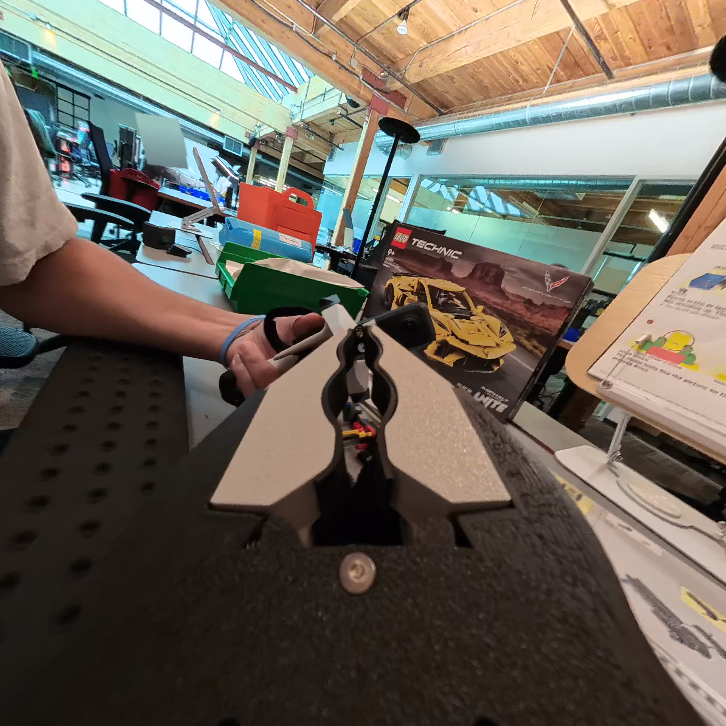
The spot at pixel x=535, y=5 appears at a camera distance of 2.88 m.
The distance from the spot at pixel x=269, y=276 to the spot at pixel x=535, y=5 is 4.35 m.
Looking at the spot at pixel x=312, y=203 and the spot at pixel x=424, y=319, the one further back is the spot at pixel x=312, y=203.
